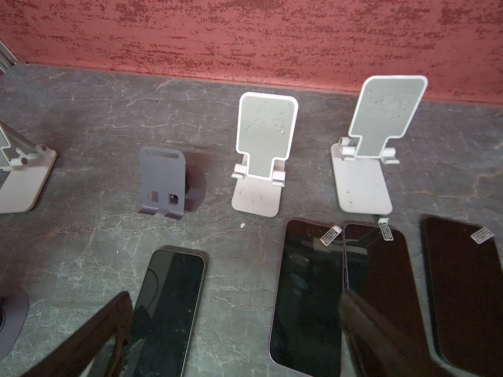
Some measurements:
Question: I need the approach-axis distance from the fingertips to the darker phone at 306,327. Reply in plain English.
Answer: About 74 mm.

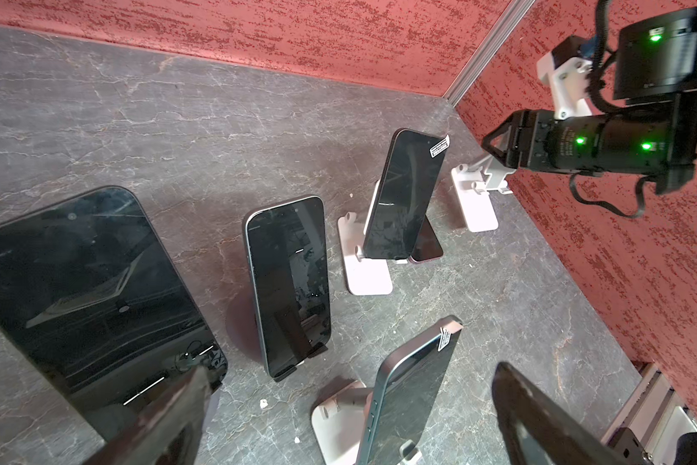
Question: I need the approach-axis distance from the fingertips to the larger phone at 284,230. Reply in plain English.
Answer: About 134 mm.

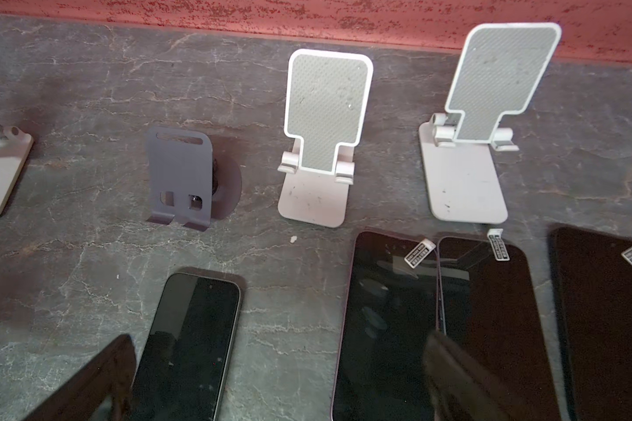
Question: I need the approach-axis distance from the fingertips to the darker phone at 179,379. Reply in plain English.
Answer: About 80 mm.

